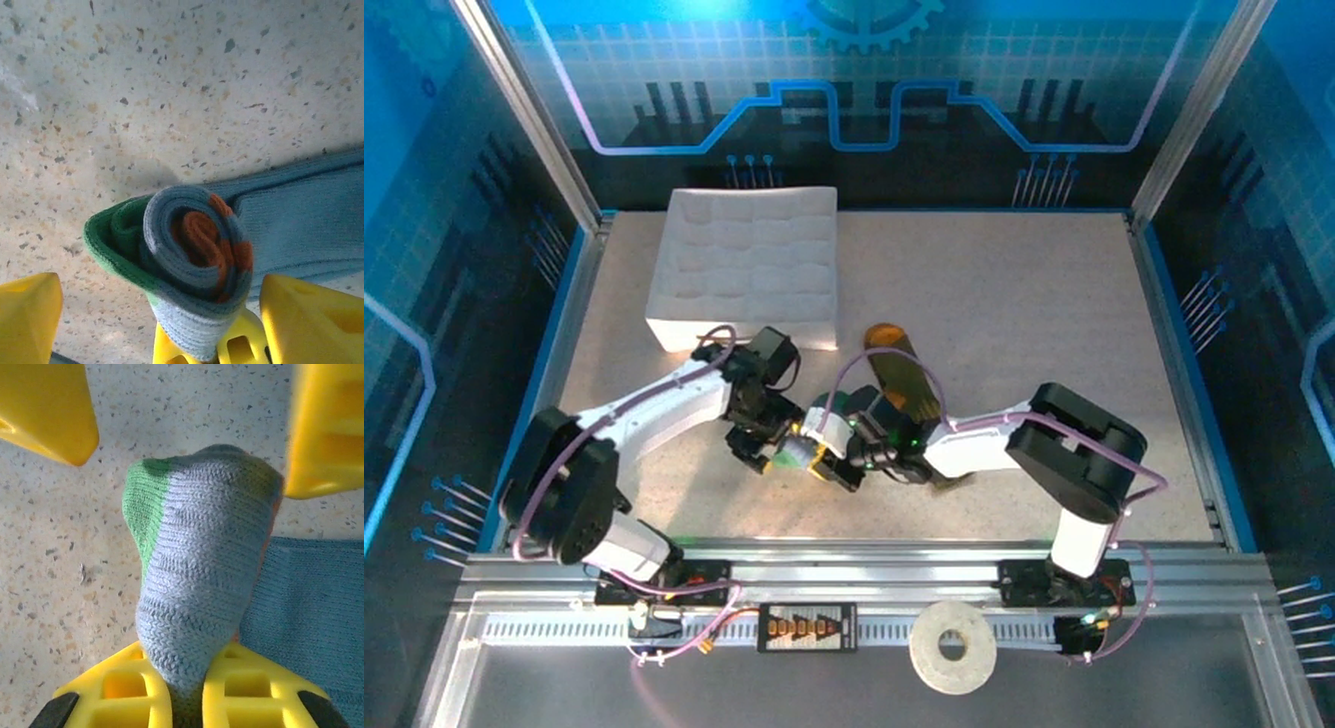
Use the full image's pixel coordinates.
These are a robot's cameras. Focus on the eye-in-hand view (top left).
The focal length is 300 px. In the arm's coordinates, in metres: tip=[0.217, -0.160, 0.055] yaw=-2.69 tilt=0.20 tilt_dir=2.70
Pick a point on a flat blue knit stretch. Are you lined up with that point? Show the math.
Flat blue knit stretch: at (322, 216)
Where the gripper would land: (159, 289)
Offset right in the picture ≈ 0.078 m
Offset up in the picture ≈ -0.009 m (as if seen from straight overhead; perspective puts the point's pixel above the landing spot)
Picture right, in the arm's axes = (cos(yaw), sin(yaw)) = (cos(-2.69), sin(-2.69)) = (-0.900, -0.436)
Picture up, in the arm's axes = (-sin(yaw), cos(yaw)) = (0.436, -0.900)
Move = offset right * picture right + offset up * picture up = 0.078 * (-0.900, -0.436) + (-0.009) * (0.436, -0.900) = (-0.074, -0.026) m
Target = tip + move = (0.217, -0.160) + (-0.074, -0.026) = (0.143, -0.186) m
Length of the move = sqrt((-0.074)^2 + (-0.026)^2) = 0.078 m
Lined up (within 0.02 m)? 0.078 >= 0.02, so no
